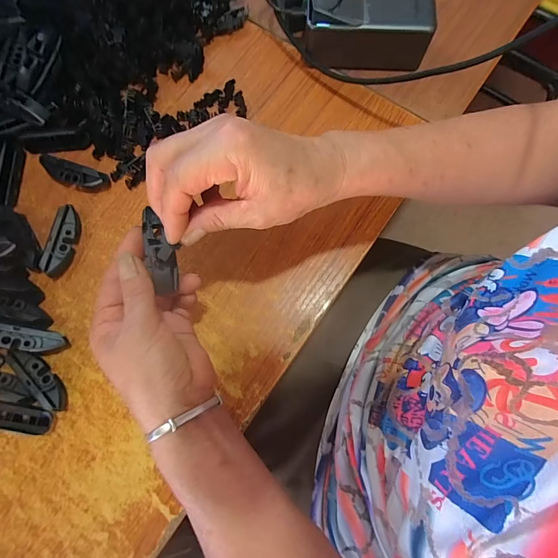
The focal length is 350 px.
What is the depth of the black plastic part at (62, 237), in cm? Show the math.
Opposite edges: (74, 208), (50, 278)
True span ≈ 7.3 cm
Span in the image = √((74 - 50)² + (278 - 208)²) = 74 px
Distance from the camera = focal length × true span / span in the image = 350 × 7.3 / 74 = 34.5 cm
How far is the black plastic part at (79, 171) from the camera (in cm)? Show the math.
Opposite edges: (39, 161), (110, 185)
True span ≈ 7.7 cm
Span in the image = √((110 - 39)² + (185 - 161)²) = 75 px
Distance from the camera = focal length × true span / span in the image = 350 × 7.7 / 75 = 35.9 cm
